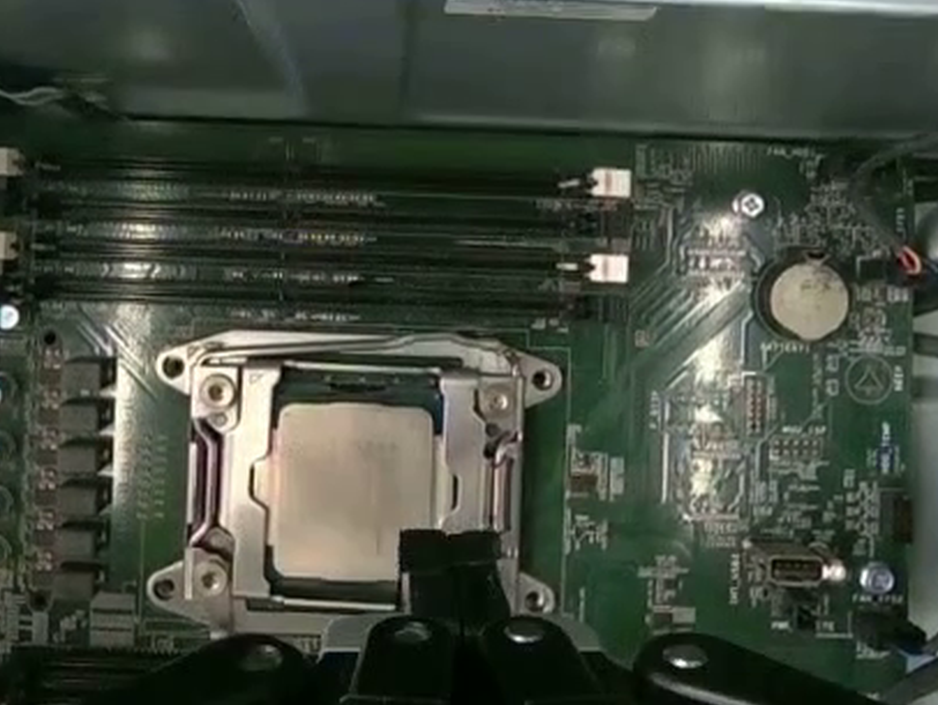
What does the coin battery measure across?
0.9 inches, roughly.
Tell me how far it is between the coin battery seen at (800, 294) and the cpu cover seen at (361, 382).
Roughly 4.4 inches.
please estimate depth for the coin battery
The depth is 9.0 inches.
